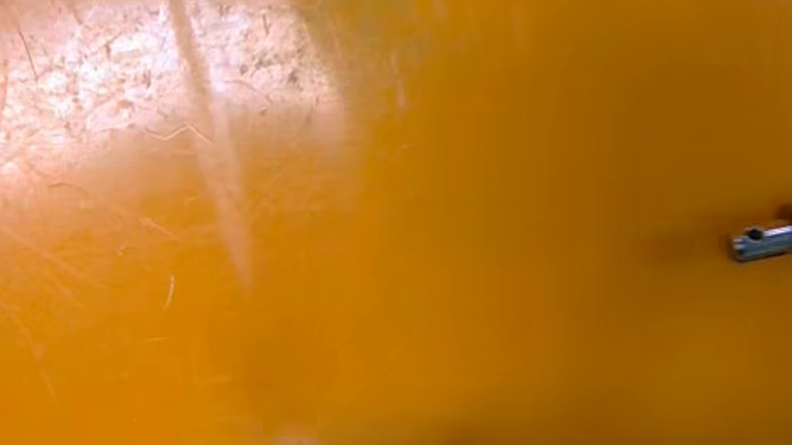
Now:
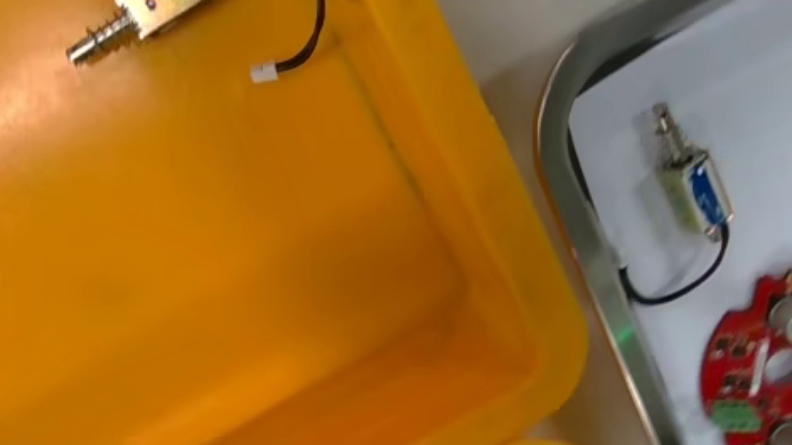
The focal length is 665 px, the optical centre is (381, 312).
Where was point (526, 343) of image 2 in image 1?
out of view
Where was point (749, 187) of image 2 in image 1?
out of view
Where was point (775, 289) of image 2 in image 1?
out of view
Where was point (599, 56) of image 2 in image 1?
out of view
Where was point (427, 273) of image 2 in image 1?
out of view
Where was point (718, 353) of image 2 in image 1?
out of view
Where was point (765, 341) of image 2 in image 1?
out of view
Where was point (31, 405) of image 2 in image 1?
out of view
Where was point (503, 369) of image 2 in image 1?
out of view
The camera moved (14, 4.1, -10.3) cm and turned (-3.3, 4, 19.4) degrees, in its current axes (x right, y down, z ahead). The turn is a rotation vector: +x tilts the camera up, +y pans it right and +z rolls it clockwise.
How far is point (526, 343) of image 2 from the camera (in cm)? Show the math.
Match in image 1: out of view, so can't triangulate
Depth by eye ~ 20.7 cm
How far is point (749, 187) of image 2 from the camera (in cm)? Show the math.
Match in image 1: out of view, so can't triangulate
Depth by eye ~ 26.5 cm
